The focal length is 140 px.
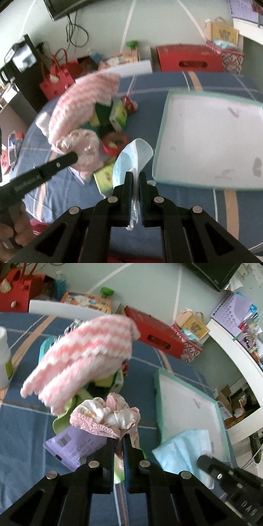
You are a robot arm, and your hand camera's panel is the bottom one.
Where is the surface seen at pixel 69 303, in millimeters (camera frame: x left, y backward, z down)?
(246, -428, -392)

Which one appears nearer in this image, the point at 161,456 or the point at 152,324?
the point at 161,456

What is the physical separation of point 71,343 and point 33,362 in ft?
0.572

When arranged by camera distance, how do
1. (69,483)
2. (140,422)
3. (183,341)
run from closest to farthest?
(69,483), (140,422), (183,341)

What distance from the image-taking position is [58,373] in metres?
0.113

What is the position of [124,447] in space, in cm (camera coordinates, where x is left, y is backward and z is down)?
(0.5, -9.9, 4.1)

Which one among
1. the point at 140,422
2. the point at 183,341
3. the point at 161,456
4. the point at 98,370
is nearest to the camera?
the point at 98,370

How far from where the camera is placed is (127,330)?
17.4 centimetres

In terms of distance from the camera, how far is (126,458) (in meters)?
0.085

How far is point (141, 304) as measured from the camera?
0.697 m

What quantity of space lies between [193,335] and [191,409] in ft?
1.845

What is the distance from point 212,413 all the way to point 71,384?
490 millimetres

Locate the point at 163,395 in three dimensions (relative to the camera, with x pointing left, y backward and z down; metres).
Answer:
(-0.082, -0.344, 0.003)

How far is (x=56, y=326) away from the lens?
1.055 ft

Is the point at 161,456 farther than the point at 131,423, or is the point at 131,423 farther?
the point at 161,456

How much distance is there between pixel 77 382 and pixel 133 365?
261 mm

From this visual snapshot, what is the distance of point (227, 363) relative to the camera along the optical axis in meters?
1.195

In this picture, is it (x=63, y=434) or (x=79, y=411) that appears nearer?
(x=79, y=411)

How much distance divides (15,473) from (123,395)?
24.2cm

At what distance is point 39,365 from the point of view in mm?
104

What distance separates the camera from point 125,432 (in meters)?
0.121

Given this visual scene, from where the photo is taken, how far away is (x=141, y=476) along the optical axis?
2.72 inches

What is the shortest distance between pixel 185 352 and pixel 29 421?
0.879 metres
